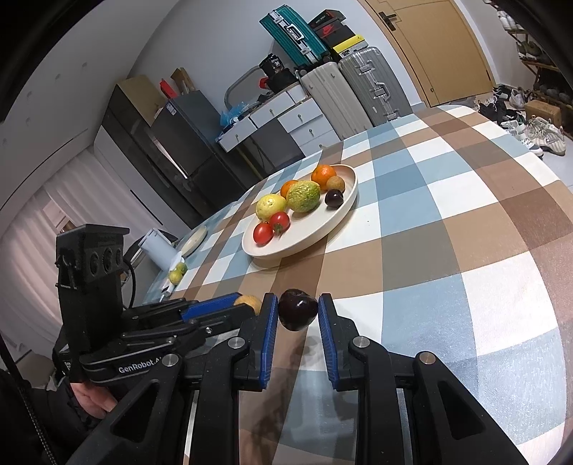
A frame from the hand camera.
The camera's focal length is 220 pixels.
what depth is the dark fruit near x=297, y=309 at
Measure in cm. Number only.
12.0
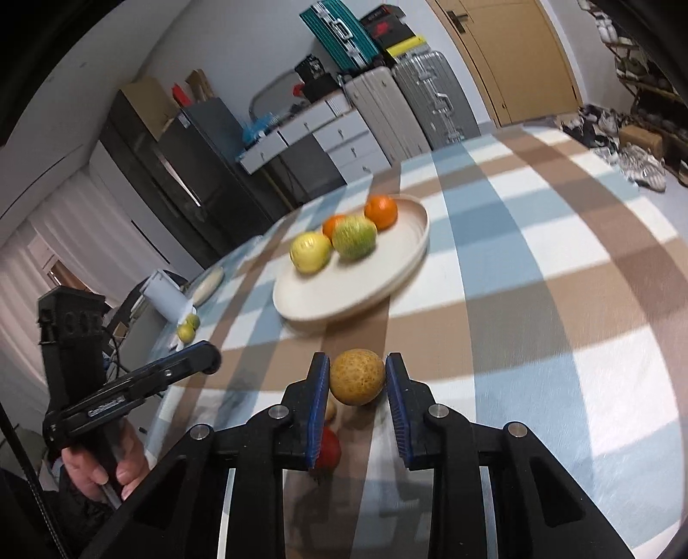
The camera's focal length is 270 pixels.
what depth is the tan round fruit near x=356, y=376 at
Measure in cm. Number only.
12.2
